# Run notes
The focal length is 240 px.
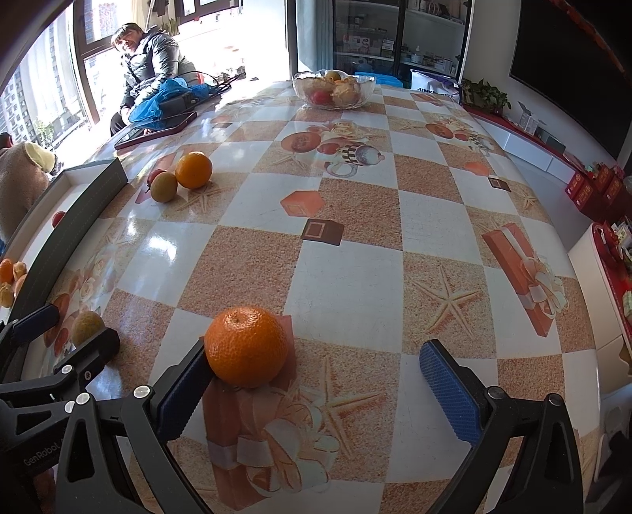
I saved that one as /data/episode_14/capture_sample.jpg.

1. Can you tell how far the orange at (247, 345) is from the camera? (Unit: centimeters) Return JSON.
{"value_cm": 8.6}
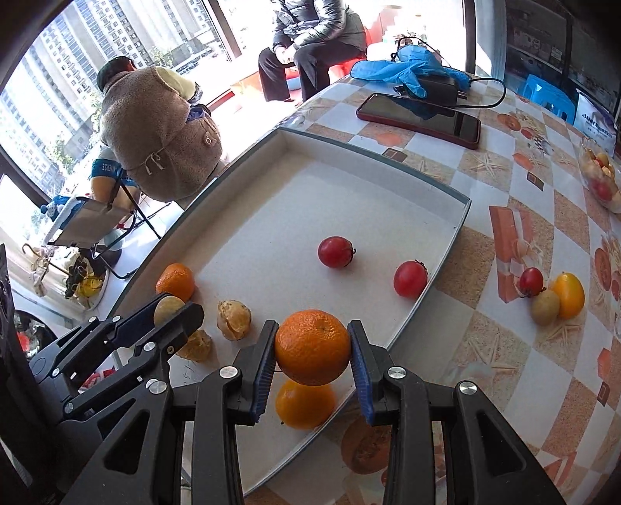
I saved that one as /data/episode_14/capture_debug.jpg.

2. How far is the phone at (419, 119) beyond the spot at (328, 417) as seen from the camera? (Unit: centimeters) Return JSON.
{"value_cm": 11.7}
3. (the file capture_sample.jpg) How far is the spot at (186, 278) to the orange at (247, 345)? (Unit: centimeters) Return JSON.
{"value_cm": 7.7}
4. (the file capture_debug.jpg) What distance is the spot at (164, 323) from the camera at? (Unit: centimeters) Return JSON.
{"value_cm": 11.6}
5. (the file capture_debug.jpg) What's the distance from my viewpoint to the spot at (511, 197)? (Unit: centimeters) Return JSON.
{"value_cm": 17.0}
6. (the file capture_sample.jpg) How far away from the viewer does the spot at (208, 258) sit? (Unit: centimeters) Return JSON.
{"value_cm": 14.4}
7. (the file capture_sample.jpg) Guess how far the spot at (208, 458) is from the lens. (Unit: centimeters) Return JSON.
{"value_cm": 7.9}
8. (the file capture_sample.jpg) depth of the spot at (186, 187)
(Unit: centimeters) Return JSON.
{"value_cm": 17.7}
